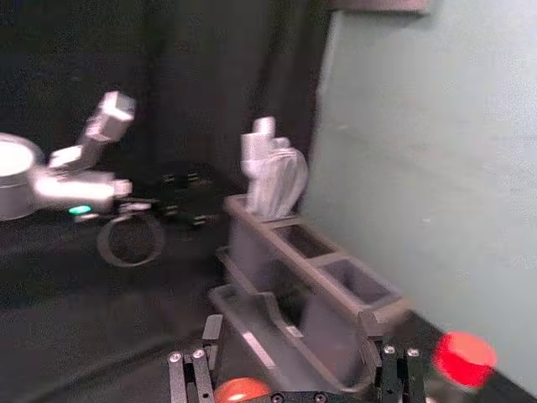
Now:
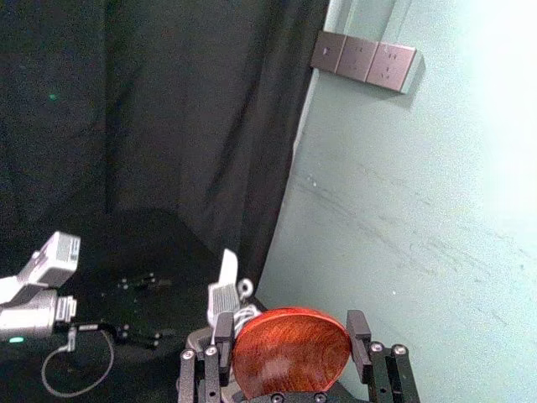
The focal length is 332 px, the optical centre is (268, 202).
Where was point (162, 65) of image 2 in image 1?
[192, 12]
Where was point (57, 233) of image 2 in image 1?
[115, 92]
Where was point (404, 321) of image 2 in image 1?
[440, 247]
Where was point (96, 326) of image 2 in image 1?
[148, 205]
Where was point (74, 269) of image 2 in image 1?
[130, 120]
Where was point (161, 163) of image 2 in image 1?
[195, 112]
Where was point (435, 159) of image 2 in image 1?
[463, 74]
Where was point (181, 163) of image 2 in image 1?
[213, 112]
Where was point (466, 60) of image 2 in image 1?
out of view
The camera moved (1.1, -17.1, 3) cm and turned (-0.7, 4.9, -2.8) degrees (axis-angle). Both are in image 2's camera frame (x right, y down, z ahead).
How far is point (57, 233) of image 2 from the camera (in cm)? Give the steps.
Same point in image 1: (115, 92)
Lens distortion: small
With the camera's turn undone = (115, 92) rotated by (0.7, -4.9, 2.8) degrees = (84, 74)
Parallax in y = 74 - 233 = -159 px
Pixels from centre = 74 - 202 = -128 px
Depth = (focal length * move down - pixels from centre * move ahead) / parallax = (332 * (-17.1) - (-128) * 3) / (-159) = (-5677.2 - (-384)) / (-159) = -5293.2 / (-159) = 33.3 cm
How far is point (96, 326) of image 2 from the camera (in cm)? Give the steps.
Same point in image 1: (148, 205)
Lens distortion: small
With the camera's turn undone = (148, 205) rotated by (0.7, -4.9, 2.8) degrees = (115, 194)
Parallax in y = 194 - 326 = -132 px
Pixels from centre = 194 - 202 = -8 px
Depth = (focal length * move down - pixels from centre * move ahead) / parallax = (332 * (-17.1) - (-8) * 3) / (-132) = (-5677.2 - (-24)) / (-132) = -5653.2 / (-132) = 42.8 cm
